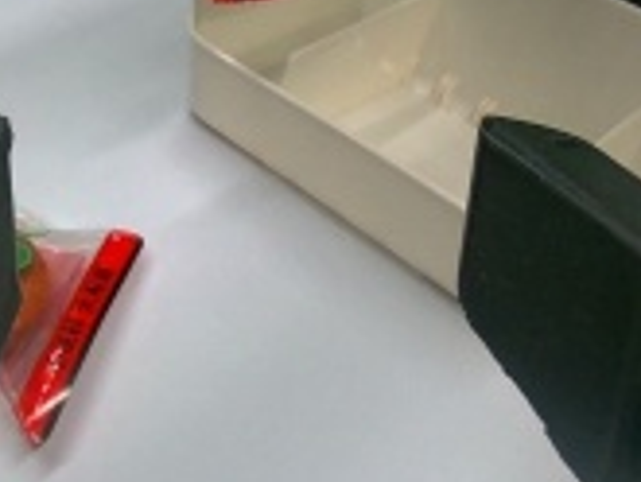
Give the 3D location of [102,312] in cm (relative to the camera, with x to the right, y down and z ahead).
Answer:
(-8.0, 2.7, 30.5)

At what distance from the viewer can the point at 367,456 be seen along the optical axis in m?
0.303

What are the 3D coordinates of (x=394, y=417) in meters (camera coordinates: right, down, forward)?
(0.026, 0.065, 0.319)

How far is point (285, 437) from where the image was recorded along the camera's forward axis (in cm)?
30.0

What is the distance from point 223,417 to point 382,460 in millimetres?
58

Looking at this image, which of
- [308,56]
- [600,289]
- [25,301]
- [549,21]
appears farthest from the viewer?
[549,21]

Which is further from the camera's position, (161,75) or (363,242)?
(161,75)

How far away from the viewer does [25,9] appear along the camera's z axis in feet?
1.530

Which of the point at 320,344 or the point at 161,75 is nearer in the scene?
the point at 320,344

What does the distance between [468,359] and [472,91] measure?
0.570 feet

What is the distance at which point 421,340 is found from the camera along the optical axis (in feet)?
1.150

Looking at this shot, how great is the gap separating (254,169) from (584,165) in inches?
12.40

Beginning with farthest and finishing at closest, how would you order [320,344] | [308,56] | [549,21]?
[549,21] → [308,56] → [320,344]

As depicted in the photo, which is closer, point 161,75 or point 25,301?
point 25,301

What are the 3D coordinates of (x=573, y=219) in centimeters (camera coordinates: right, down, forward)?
(2.5, -0.2, 9.1)

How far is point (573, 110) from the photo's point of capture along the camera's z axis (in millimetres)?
439

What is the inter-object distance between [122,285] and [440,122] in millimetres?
212

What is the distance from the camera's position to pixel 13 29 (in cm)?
45.0

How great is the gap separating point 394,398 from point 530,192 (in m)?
0.238

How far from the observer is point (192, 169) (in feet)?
1.296

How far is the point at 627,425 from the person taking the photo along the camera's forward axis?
86mm

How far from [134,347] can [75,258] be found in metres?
0.043

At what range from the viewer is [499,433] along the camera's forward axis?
326 millimetres
